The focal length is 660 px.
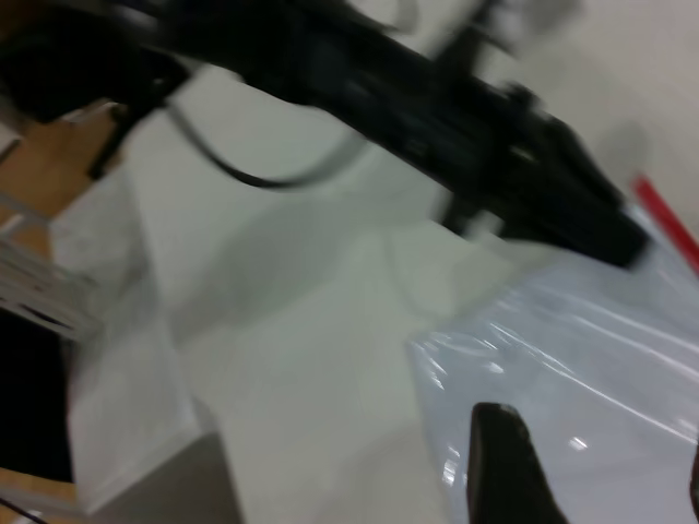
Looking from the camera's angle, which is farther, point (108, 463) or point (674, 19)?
point (108, 463)

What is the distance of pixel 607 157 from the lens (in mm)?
472

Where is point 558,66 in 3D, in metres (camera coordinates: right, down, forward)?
(0.170, -0.159, 0.528)

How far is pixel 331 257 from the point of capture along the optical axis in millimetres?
573

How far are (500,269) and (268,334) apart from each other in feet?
0.692

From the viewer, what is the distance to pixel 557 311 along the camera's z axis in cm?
44.3

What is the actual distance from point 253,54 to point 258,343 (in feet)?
0.958

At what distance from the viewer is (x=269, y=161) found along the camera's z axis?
26.47 inches

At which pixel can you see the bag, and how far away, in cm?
(590, 361), 41.9 cm

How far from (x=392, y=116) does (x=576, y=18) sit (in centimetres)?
28.0

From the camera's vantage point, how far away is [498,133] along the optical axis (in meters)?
0.344

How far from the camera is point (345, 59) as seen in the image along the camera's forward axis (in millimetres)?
342

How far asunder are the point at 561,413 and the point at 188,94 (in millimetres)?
587

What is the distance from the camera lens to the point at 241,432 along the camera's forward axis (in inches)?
21.41

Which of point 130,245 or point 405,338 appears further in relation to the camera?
point 130,245

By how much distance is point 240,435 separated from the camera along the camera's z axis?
0.543 m

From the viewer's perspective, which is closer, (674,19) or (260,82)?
(260,82)

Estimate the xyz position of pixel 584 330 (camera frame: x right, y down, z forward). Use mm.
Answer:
(155, 40, 429)

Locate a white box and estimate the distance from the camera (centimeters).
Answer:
[110,361], 104.7 centimeters
